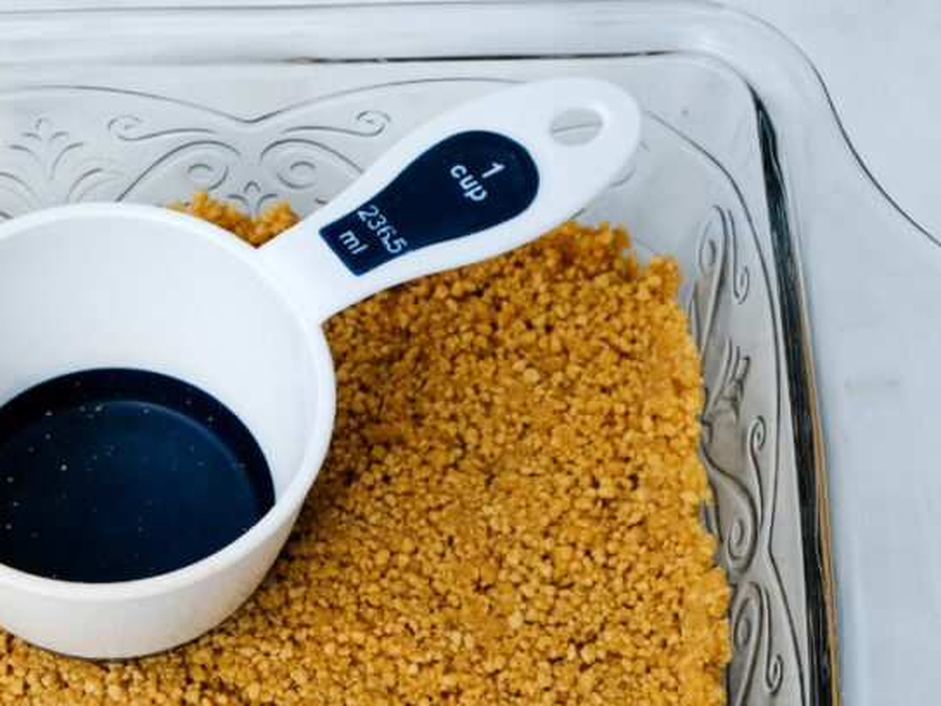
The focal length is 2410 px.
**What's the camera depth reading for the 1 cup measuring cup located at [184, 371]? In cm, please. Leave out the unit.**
49.1

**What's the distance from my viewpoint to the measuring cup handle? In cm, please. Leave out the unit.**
46.4

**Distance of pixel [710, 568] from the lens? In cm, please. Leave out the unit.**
48.0

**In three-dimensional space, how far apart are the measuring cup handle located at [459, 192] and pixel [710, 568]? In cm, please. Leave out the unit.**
9.0

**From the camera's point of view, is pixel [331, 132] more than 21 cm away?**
Yes

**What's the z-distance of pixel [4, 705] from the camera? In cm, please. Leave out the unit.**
47.5

